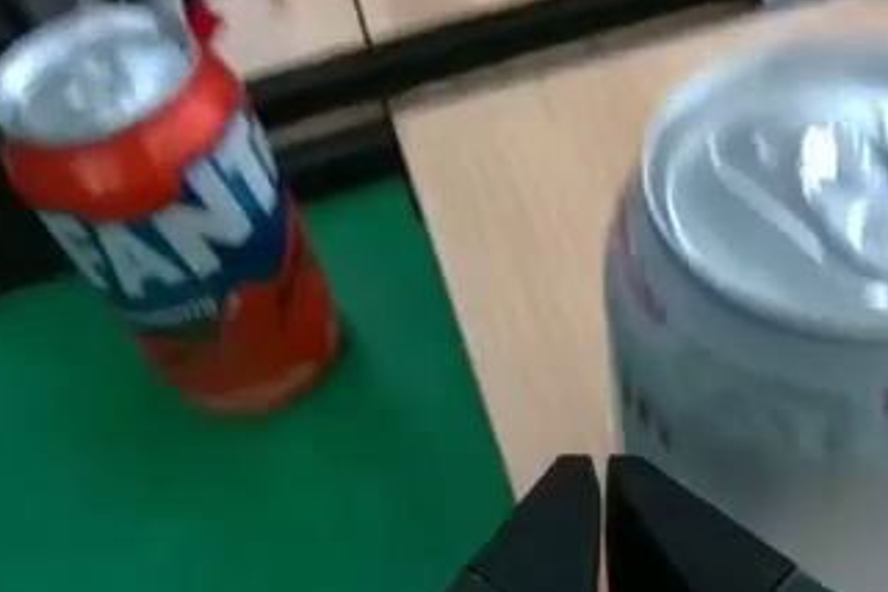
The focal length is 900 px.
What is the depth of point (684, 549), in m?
0.079
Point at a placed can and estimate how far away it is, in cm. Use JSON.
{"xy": [136, 148], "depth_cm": 21.8}
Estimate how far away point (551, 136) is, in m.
0.306
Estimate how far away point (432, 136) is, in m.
0.314
